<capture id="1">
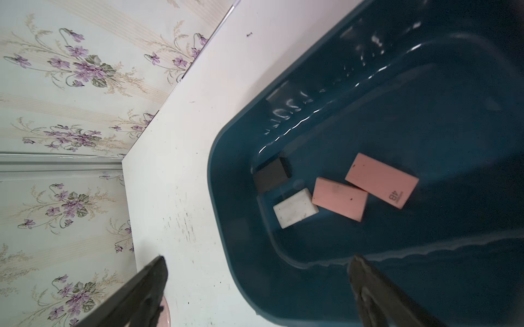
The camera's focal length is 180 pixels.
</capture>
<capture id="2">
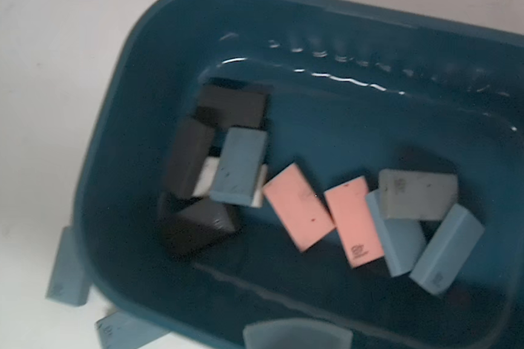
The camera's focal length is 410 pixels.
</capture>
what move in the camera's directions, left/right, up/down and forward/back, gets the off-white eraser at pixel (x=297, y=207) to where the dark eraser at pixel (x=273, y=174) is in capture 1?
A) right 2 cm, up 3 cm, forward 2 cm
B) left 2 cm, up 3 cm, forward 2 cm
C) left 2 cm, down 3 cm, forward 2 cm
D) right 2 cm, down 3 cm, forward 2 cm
B) left 2 cm, up 3 cm, forward 2 cm
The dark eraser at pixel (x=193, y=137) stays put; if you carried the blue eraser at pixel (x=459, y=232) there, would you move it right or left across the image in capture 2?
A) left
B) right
A) left
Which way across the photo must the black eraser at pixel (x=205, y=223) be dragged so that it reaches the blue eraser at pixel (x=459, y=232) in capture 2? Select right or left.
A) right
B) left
A) right
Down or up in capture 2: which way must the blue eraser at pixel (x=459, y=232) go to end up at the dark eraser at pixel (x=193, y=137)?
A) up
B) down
A) up
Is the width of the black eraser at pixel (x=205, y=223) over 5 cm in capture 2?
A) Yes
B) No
B) No
